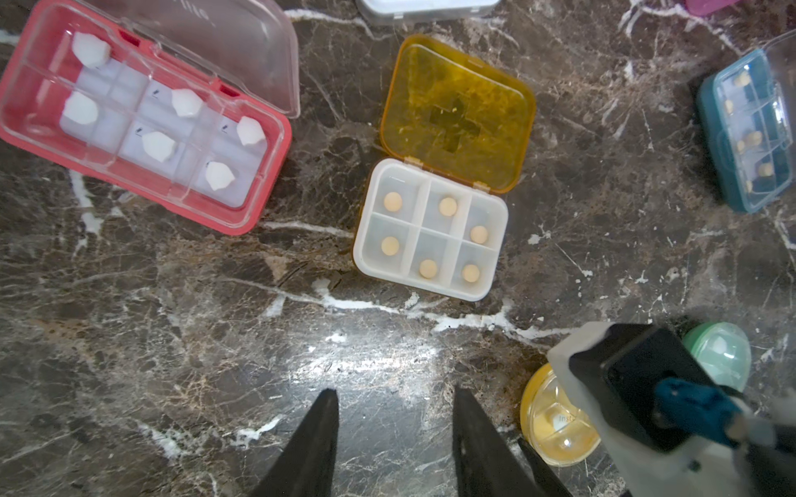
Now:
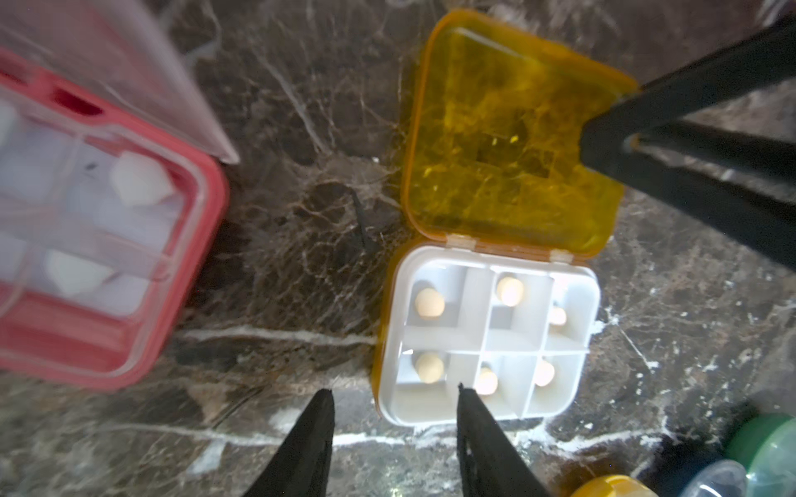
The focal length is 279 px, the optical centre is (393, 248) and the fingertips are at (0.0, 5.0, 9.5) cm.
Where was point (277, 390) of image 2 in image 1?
[316, 265]
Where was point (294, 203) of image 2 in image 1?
[324, 149]
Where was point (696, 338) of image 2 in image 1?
[623, 254]
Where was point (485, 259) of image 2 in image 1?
[428, 174]
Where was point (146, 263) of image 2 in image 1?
[249, 177]
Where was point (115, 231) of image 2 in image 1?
[235, 159]
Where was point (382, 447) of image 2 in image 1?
[384, 314]
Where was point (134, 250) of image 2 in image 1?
[243, 170]
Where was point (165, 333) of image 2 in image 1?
[260, 211]
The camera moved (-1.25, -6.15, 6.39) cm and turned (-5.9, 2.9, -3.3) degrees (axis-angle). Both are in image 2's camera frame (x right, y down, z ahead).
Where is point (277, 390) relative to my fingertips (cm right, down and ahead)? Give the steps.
Same point in image 1: (316, 265)
Lens distortion: small
Corrected for the turn = (316, 265) rotated by (5.9, -2.9, 3.3) degrees = (301, 231)
Disparity in y = 231 - 390 = -159 px
Pixels from centre = 231 - 248 = -17 px
Depth = (focal length * move down - pixels from centre * move ahead) / disparity = (279 * (-6.15) - (-17) * 6.39) / (-159) = (-1715.85 - (-108.63)) / (-159) = -1607.22 / (-159) = 10.1 cm
Right of the camera: about -4.2 cm
Down from the camera: about 4.8 cm
From the fingertips = (right, down, depth) - fingertips = (-4.2, 4.8, 10.1) - (0.0, 5.0, 9.5) = (-4.2, -0.2, 0.6) cm
Between the fingers? maybe
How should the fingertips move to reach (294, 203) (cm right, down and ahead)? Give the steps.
Same point in image 1: (324, 149)
Lens distortion: small
Corrected for the turn = (324, 149) rotated by (5.9, -2.9, 3.3) degrees = (312, 109)
Disparity in y = 109 - 203 = -94 px
Pixels from centre = 109 - 248 = -139 px
Depth = (focal length * move down - pixels from centre * move ahead) / disparity = (279 * (-6.15) - (-139) * 6.39) / (-94) = (-1715.85 - (-888.21)) / (-94) = -827.64 / (-94) = 8.8 cm
Right of the camera = (x - centre x) * depth / focal length = (294 - 393) * 8.8 / 279 = -3.1 cm
Down from the camera = (y - centre y) * depth / focal length = (203 - 248) * 8.8 / 279 = -1.4 cm
From the fingertips = (right, down, depth) - fingertips = (-3.1, -1.4, 8.8) - (0.0, 5.0, 9.5) = (-3.1, -6.4, -0.7) cm
Between the fingers? no
